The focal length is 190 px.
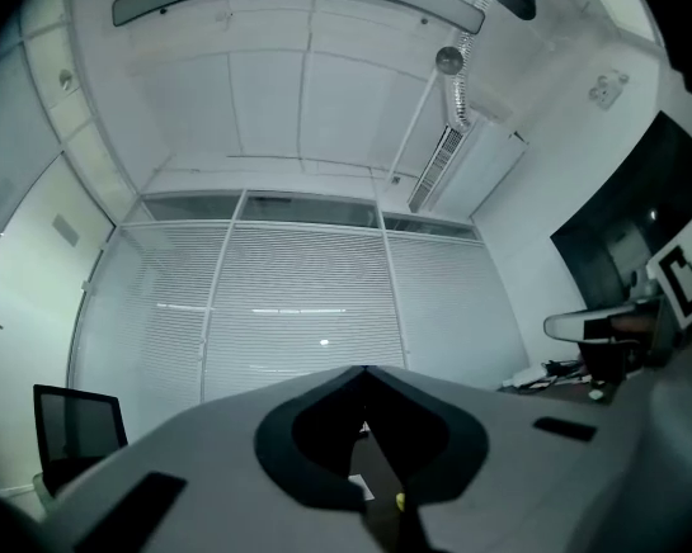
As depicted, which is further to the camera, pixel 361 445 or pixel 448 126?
pixel 448 126

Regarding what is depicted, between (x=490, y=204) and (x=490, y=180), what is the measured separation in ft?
1.258

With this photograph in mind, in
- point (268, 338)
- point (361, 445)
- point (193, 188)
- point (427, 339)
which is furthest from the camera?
point (193, 188)

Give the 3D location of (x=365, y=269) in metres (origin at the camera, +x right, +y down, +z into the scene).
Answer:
(0.149, -0.055, 1.494)

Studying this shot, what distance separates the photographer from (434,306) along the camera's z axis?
142.7 centimetres

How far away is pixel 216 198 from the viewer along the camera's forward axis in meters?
1.651

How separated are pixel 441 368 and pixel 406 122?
7.772 ft

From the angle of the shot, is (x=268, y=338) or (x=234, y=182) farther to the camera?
(x=234, y=182)

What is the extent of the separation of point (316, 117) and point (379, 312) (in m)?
1.982

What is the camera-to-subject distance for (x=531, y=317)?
51.47 inches

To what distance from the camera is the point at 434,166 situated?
1509 mm

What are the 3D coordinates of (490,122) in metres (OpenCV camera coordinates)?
(1.126, -1.229, 1.007)

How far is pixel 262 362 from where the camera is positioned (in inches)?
41.83

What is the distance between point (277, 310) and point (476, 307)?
64.23 inches

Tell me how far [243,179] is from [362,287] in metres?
1.607

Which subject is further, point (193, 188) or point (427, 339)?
point (193, 188)

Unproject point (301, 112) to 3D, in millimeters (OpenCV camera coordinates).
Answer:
(-478, -1643, 1546)

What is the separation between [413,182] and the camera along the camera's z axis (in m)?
2.189

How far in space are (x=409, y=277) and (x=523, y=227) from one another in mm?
1290

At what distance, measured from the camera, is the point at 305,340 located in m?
1.173

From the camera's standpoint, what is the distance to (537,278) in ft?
4.129

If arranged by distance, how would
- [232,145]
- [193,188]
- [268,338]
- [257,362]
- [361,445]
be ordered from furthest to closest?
[232,145] → [193,188] → [268,338] → [257,362] → [361,445]

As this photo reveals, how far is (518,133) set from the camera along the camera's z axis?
114.3 centimetres
